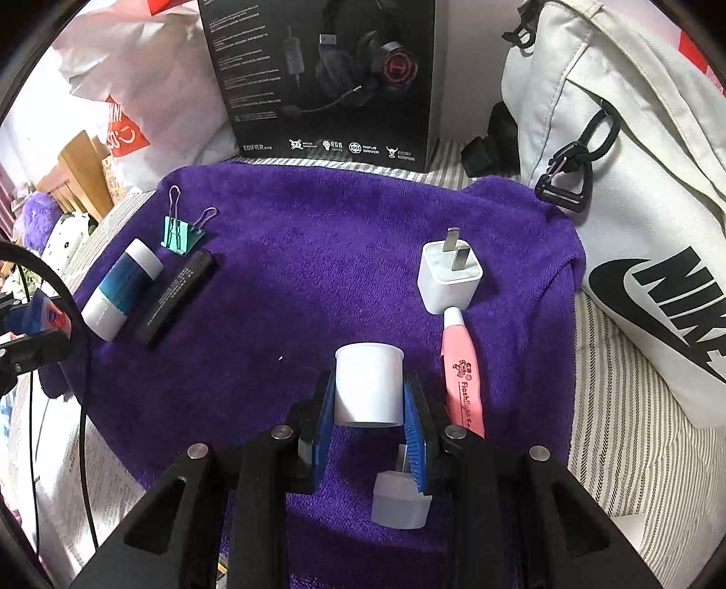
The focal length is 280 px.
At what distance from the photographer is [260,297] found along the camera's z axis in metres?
0.156

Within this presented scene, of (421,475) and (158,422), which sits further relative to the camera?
(158,422)

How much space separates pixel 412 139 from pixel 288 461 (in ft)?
0.767

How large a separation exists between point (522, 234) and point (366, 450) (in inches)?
5.52

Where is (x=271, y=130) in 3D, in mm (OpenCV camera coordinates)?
(-98, -179, 223)

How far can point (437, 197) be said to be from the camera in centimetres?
15.2

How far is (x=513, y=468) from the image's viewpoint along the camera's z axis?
65mm

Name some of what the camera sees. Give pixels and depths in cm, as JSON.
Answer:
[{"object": "white charger", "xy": [402, 499], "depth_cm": 8.4}, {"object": "purple towel", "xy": [318, 272], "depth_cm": 16.4}, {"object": "small white cup", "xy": [369, 385], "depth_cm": 10.1}, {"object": "pink pen", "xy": [463, 376], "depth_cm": 11.5}, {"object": "white plug adapter", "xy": [449, 274], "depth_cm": 12.5}]

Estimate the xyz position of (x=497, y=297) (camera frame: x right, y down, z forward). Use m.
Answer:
(0.073, -0.007, 0.149)

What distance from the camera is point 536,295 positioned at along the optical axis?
13.0 cm

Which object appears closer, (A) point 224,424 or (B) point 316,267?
(A) point 224,424

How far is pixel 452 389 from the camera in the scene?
4.46 inches

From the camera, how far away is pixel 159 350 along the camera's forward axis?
13.9 centimetres

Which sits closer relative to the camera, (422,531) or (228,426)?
(422,531)

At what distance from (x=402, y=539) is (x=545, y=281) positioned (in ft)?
0.470

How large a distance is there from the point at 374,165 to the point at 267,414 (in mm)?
223

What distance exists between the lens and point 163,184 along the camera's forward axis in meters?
0.192

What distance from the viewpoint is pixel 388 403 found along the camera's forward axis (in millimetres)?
99
